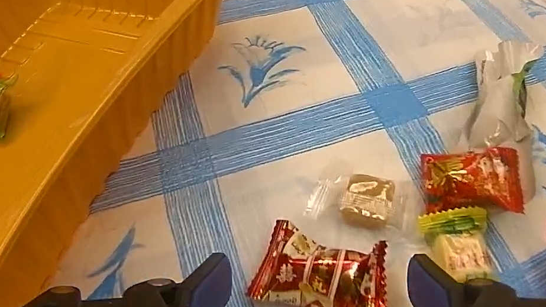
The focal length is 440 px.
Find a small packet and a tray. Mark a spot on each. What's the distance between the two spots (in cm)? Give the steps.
Small packet: pixel (342, 283), depth ≈ 16.2 cm
Tray: pixel (99, 13), depth ≈ 28.7 cm
Offset in the image plane ≈ 23.1 cm
Depth offset = 28.7 - 16.2 = 12.5 cm
Total distance = sqrt(offset in the image plane^2 + depth offset^2) = sqrt(23.1^2 + 12.5^2) = 26.3 cm
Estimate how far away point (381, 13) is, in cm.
28.8
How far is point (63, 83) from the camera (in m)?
0.244
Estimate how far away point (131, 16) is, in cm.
28.3
